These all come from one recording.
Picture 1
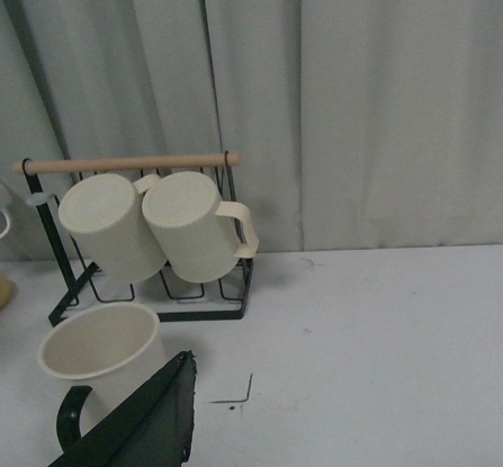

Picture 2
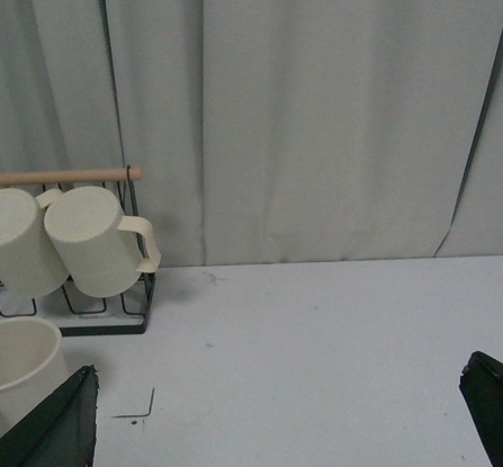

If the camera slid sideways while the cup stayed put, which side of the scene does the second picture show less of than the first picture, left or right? left
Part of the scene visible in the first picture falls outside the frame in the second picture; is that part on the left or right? left
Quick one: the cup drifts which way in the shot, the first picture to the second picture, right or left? left
